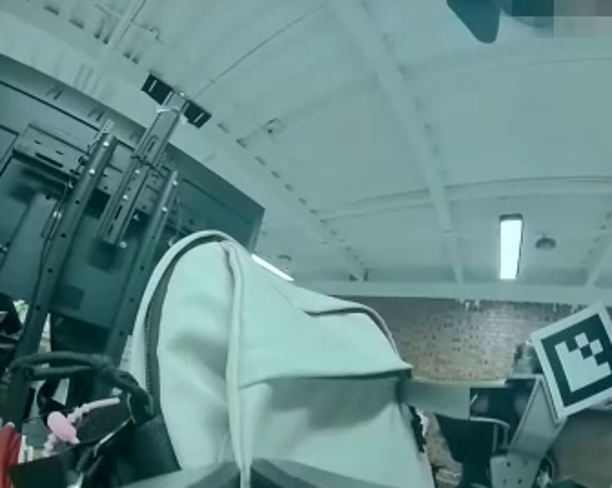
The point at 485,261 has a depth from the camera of 358 cm.
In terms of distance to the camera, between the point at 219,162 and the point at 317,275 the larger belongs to the point at 317,275.
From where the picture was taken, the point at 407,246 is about 381 cm away.
